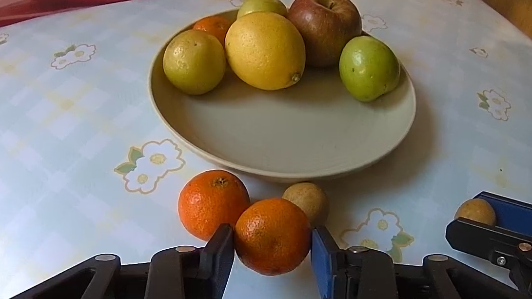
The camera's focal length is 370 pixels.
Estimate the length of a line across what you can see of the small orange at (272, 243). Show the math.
Actual size ≈ 3.3 cm
Edges: (272, 198), (272, 274)
Size in pixels = 274 - 198 = 76 px
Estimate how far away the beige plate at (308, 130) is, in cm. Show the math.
Actual size ≈ 16.6 cm
Edges: (153, 106), (408, 130)
Size in pixels = sqrt((408 - 153)^2 + (130 - 106)^2) = 256 px
Distance = focal length * actual size / size in pixels = 370 * 16.6 / 256 = 24.0 cm
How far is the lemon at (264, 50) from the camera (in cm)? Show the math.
Actual size ≈ 5.6 cm
Edges: (225, 50), (305, 50)
Size in pixels = 305 - 225 = 80 px
Distance = focal length * actual size / size in pixels = 370 * 5.6 / 80 = 25.9 cm
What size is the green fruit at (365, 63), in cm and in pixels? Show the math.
Actual size ≈ 4.7 cm
Edges: (352, 39), (383, 94)
Size in pixels = sqrt((383 - 352)^2 + (94 - 39)^2) = 63 px
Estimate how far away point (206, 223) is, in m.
0.176
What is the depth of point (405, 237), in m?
0.206
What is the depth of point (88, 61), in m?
0.298
